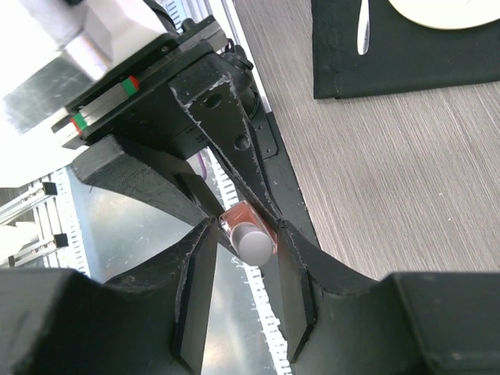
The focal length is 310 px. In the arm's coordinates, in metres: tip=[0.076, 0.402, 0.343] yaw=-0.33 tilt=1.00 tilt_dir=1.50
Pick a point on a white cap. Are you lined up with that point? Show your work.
White cap: pixel (251, 242)
Spot straight below the gripper: (249, 223)
Offset right in the picture ≈ 0.009 m
Offset up in the picture ≈ -0.007 m
Picture right, in the arm's axes = (cos(yaw), sin(yaw)) = (cos(-0.33), sin(-0.33)) = (0.946, -0.324)
Picture up, in the arm's axes = (-sin(yaw), cos(yaw)) = (0.324, 0.946)
Move = offset right × picture right + offset up × picture up = 0.009 × (0.946, -0.324) + (-0.007) × (0.324, 0.946) = (0.006, -0.010) m
New position = tip + move = (0.076, 0.402) + (0.006, -0.010) = (0.082, 0.392) m
Distance to move = √(0.006² + (-0.010)²) = 0.012 m
Lined up (within 0.02 m)? 0.012 < 0.02, so yes
